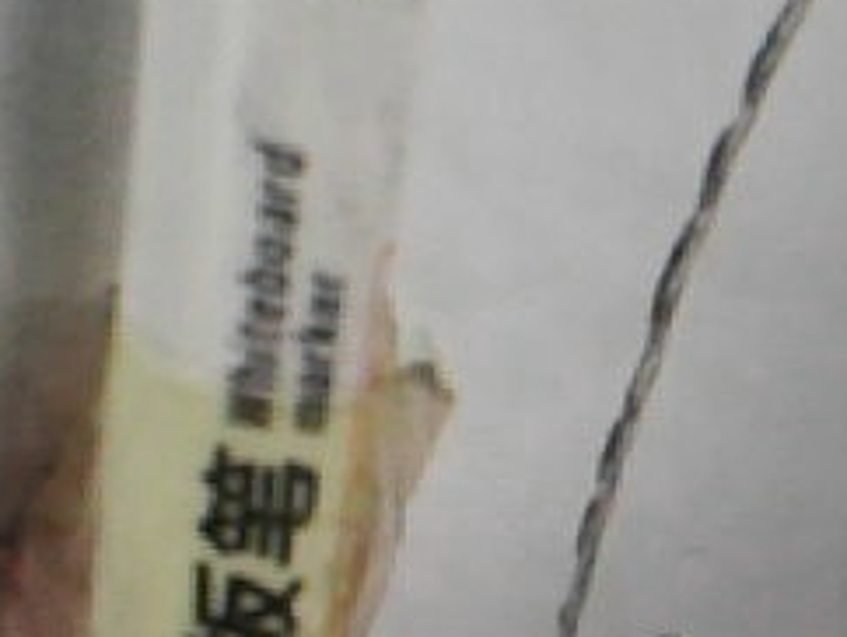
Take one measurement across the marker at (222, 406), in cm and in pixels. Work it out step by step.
Physical span ≈ 1.3 cm
Endpoints: (108, 391), (372, 426)
Apparent span = √((372 - 108)² + (426 - 391)²) = 266 px
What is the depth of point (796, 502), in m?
0.143
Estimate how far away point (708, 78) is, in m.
0.120
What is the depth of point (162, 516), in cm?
8.6
